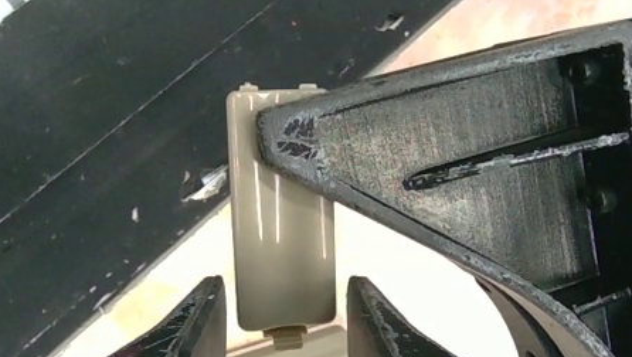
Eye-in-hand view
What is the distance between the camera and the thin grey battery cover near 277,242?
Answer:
13.7 centimetres
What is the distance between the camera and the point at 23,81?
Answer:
20.5 centimetres
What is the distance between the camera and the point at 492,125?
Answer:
14.2 centimetres
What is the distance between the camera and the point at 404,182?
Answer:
13.8 centimetres
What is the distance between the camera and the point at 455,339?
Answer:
43.1 centimetres
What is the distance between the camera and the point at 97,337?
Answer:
26.1 centimetres
